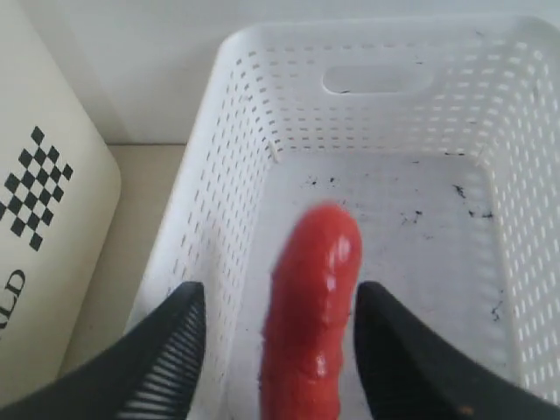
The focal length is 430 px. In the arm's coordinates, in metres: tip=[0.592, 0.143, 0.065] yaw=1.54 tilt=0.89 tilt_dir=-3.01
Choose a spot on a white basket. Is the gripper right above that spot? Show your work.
White basket: at (434, 143)
Going straight down, the gripper lands at: (314, 364)
Gap right in the picture ~ 0.071 m
Gap up in the picture ~ 0.116 m
Picture right, in the arm's axes = (cos(yaw), sin(yaw)) = (cos(1.54), sin(1.54)) = (0.031, 1.000)
Picture up, in the arm's axes = (-sin(yaw), cos(yaw)) = (-1.000, 0.031)
Move = gap right * picture right + gap up * picture up = 0.071 * (0.031, 1.000) + 0.116 * (-1.000, 0.031) = (-0.114, 0.075) m
Target = tip + move = (0.592, 0.143) + (-0.114, 0.075) = (0.478, 0.218) m
Distance to move = sqrt((-0.114)**2 + 0.075**2) = 0.136 m
Lined up (within 0.02 m)? 0.136 >= 0.02, so no
